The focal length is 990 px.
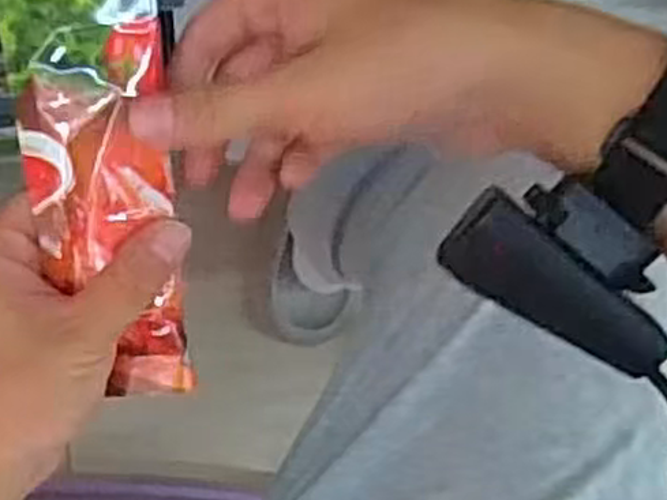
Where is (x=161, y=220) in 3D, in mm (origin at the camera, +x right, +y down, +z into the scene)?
(-66, -11, 375)

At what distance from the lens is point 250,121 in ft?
1.09

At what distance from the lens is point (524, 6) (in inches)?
12.51

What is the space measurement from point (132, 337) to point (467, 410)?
0.16 metres

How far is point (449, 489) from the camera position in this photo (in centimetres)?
44.7

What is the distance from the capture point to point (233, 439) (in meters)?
0.95

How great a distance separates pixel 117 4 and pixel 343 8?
88 millimetres

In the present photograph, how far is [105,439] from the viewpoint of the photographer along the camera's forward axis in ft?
3.10

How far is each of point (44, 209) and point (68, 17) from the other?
7.6cm

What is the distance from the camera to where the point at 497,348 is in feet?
1.51

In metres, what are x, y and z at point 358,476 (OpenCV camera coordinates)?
(0.010, 0.106, 0.471)

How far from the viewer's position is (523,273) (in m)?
0.31

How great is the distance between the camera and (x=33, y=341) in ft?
1.20

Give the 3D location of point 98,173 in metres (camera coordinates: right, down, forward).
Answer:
(-0.091, -0.030, 0.378)

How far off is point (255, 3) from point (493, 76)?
0.09 meters

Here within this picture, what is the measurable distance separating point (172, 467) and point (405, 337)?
0.52 metres

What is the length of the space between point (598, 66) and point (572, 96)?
0.036 feet

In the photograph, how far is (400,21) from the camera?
1.056 ft
